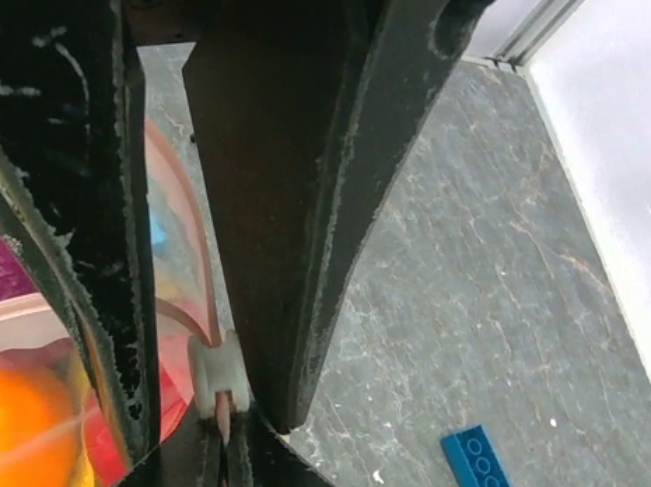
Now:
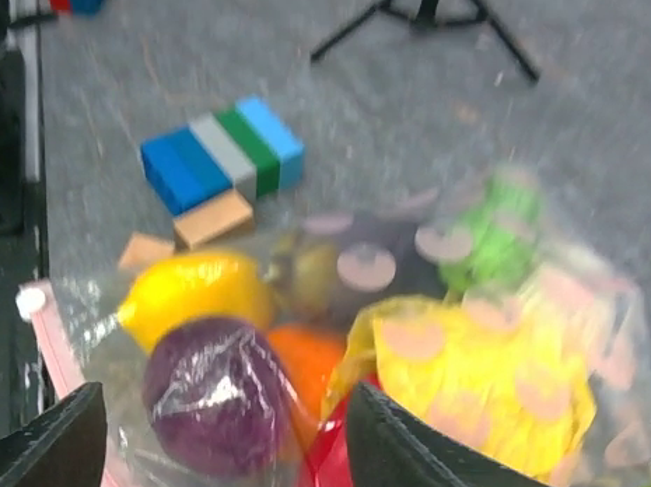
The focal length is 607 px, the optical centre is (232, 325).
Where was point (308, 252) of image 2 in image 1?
hidden
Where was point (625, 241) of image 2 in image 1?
[401, 369]
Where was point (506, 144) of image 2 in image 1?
hidden
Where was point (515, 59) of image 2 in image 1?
hidden
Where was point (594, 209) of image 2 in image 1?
[385, 337]
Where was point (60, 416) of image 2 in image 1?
on the gripper
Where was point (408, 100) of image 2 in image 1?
hidden
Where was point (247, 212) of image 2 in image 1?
hidden
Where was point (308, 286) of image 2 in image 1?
hidden
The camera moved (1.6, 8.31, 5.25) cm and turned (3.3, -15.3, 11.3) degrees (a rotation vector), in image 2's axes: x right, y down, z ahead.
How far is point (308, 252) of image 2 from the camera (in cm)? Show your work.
Match in image 1: hidden, so can't triangulate
Depth by eye ≈ 28.7 cm
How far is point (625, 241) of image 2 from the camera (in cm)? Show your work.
Match in image 1: (401, 369)
Lens distortion: small
Corrected for the turn = (401, 369) rotated by (-3.3, 15.3, -11.3) degrees = (605, 356)
Shift in y = 356 - 241 = 115 px
Pixels from centre = 356 - 325 = 31 px
Depth = (focal length × move down - pixels from centre × move ahead) / shift = (607 × 8.31 - 31 × 5.25) / 115 = (5044.17 - 162.75) / 115 = 4881.42 / 115 = 42.4 cm
